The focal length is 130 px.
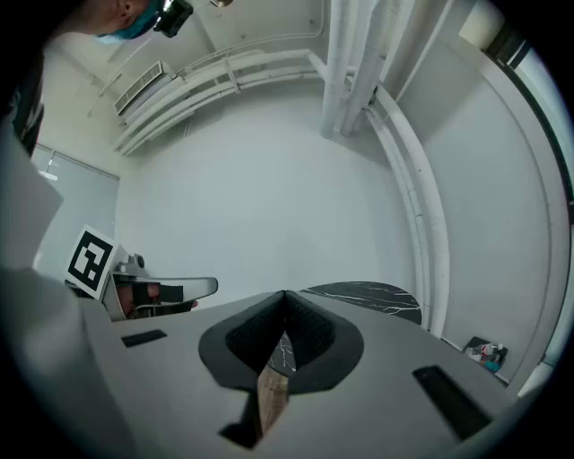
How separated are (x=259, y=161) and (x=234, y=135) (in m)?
0.46

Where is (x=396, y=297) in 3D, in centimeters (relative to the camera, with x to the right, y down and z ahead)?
(53.6, 33.6, 51.7)

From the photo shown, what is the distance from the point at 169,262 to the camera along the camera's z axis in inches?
43.63

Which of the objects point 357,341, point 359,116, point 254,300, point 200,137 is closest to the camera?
point 357,341

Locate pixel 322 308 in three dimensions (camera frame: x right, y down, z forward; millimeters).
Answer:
(21, 50, 76)

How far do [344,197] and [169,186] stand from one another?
178.4cm

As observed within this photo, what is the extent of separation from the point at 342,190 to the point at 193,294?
110.9 centimetres

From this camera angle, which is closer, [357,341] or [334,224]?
[357,341]

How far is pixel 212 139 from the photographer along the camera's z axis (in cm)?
116.4

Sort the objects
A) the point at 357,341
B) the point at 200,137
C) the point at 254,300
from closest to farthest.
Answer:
the point at 357,341 → the point at 254,300 → the point at 200,137

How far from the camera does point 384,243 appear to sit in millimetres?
947

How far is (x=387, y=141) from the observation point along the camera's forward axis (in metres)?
0.68

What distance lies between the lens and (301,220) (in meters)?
1.02

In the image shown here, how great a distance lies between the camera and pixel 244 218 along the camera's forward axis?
105.3cm

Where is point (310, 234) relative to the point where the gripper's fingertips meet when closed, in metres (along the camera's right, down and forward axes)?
(0.178, -0.013, 0.906)

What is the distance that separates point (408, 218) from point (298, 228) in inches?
30.20

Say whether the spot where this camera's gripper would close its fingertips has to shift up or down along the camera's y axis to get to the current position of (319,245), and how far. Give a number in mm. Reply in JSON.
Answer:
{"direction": "down", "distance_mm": 69}

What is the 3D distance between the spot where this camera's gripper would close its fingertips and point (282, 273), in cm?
94.3

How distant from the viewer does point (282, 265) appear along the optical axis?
1007 millimetres

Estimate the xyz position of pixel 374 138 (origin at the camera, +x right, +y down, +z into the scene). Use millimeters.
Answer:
(818, -862, 1009)

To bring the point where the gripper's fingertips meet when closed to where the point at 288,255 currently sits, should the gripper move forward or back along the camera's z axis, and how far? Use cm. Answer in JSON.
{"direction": "forward", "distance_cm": 90.3}

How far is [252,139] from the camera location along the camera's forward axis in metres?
1.11

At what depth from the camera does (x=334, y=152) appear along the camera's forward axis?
104.3 cm

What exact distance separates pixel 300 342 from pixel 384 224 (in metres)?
1.17

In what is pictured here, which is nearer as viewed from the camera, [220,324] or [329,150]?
[220,324]

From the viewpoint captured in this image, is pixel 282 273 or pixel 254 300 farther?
pixel 282 273

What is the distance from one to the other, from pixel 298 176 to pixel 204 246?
1000mm
